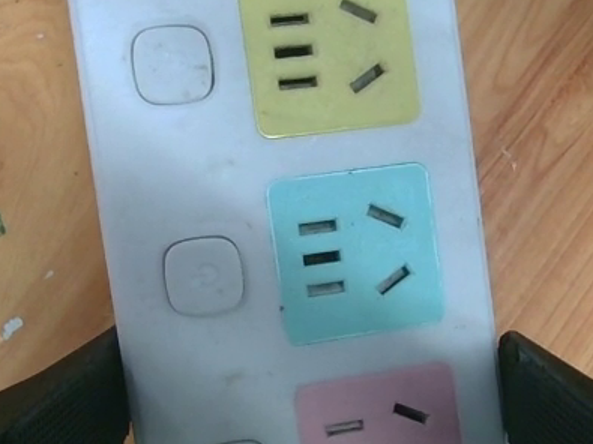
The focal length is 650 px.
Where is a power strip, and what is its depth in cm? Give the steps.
Location: (263, 5)
Edges: (112, 278), (481, 231)
Span in the image = sqrt((481 - 112)^2 + (278 - 231)^2) = 372 px
Real span: about 7.4 cm
Depth = focal length * real span / span in the image = 650 * 7.4 / 372 = 12.9 cm
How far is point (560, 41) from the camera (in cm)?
17.0
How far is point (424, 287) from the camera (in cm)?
13.3
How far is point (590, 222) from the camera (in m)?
0.172
